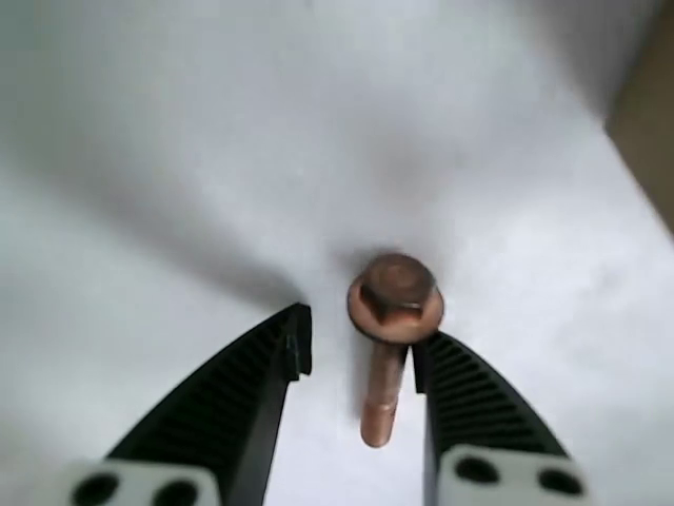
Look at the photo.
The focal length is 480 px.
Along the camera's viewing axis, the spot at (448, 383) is 9 cm out.
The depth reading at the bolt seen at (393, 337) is 11 cm.
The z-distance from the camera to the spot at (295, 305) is 13 cm.
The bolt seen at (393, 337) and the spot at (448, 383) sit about 2 cm from each other.
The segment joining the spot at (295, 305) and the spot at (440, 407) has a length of 6 cm.
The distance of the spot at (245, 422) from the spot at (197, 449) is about 1 cm.
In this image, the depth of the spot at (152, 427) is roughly 9 cm.
